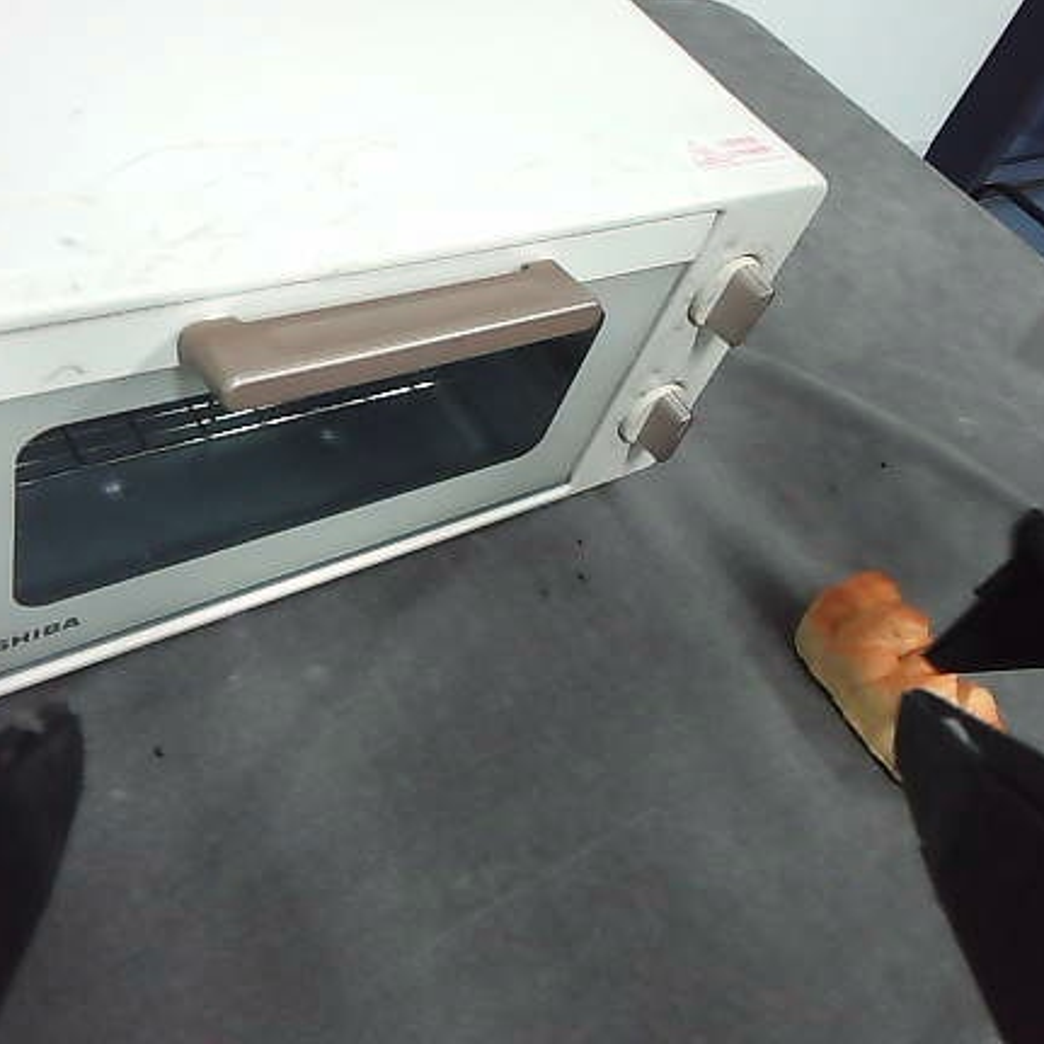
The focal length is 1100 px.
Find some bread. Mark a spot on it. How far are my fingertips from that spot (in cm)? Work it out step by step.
Where the fingertips would meet: at (501, 727), depth ~ 12.3 cm
Bread: at (878, 652), depth ~ 49.6 cm
Forward = object depth - fingertip depth = 49.6 - 12.3 = 37.3 cm
Right of the fingertips ~ 17.2 cm
Down from the fingertips ~ 5.5 cm
Total distance = sqrt(forward**2 + right**2 + down**2) = sqrt(37.3**2 + 17.2**2 + 5.5**2) = 41.4 cm
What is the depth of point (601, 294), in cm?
40.4
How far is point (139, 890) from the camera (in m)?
0.377
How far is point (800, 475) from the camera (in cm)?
64.1
